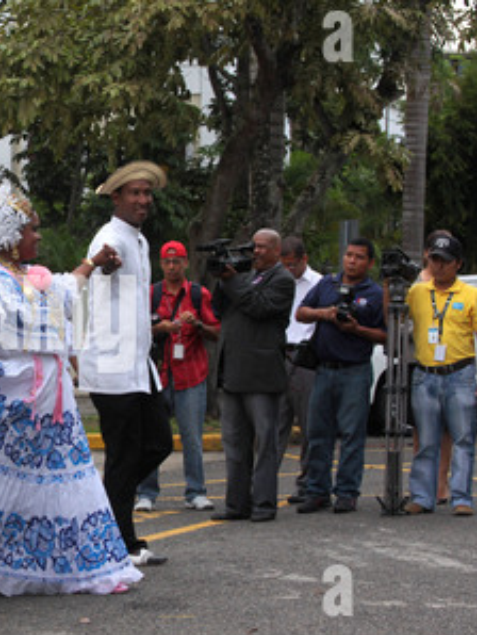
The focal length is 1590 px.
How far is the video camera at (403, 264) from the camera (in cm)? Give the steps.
Edges: (380, 269), (420, 269)
Real span: about 27.1 cm
Span in pixels = 420 - 380 = 40 px
Depth = focal length * real span / span in pixels = 1590 * 27.1 / 40 = 1077.2 cm
